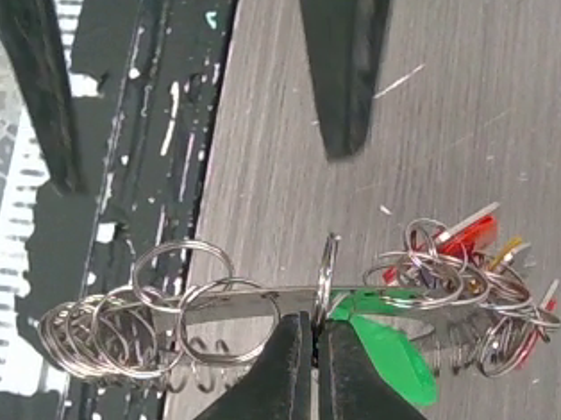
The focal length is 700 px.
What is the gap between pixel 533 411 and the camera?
0.387 meters

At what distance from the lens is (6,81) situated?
0.485 m

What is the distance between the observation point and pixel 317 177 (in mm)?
440

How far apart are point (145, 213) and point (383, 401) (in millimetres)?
370

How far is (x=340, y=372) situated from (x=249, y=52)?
382mm

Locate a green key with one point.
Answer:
(388, 358)

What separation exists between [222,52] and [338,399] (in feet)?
1.306

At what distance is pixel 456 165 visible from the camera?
1.405 ft

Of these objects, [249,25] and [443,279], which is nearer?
[443,279]

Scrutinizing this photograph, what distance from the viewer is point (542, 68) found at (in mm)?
435

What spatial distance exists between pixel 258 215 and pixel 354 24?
31.1 centimetres

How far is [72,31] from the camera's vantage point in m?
0.487

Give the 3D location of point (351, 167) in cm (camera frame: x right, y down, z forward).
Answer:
(4.4, -2.6, 43.9)

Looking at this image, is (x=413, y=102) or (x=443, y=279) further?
(x=413, y=102)

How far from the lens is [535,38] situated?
44.0 cm

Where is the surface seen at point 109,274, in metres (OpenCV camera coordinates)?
(-0.106, 0.041, 0.444)

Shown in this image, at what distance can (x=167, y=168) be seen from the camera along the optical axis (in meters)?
0.455

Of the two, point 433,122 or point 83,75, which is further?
point 83,75
